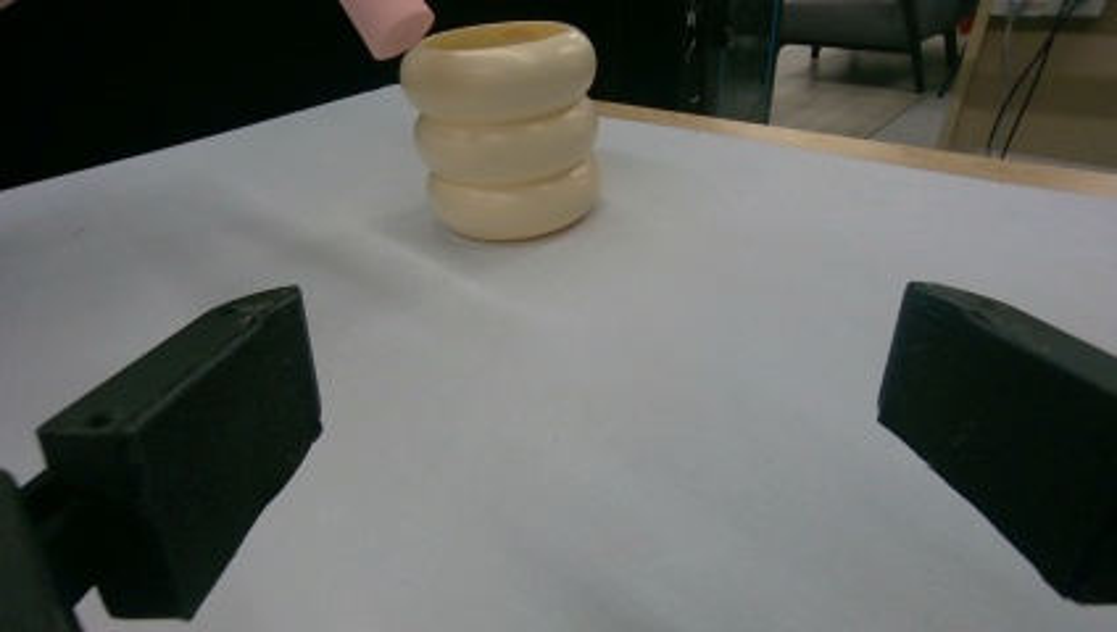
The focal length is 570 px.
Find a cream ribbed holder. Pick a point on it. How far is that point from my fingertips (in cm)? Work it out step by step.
Where the fingertips would meet: pixel (602, 349), depth ≈ 11.2 cm
Cream ribbed holder: pixel (493, 77), depth ≈ 26.5 cm
Ahead = object depth - fingertip depth = 26.5 - 11.2 = 15.3 cm
Right of the fingertips ≈ -3.8 cm
Down from the fingertips ≈ -11.7 cm
Distance = sqrt(ahead^2 + right^2 + down^2) = sqrt(15.3^2 + (-3.8)^2 + (-11.7)^2) = 19.6 cm
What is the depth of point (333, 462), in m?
0.195
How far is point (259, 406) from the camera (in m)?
0.076
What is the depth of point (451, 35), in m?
0.320
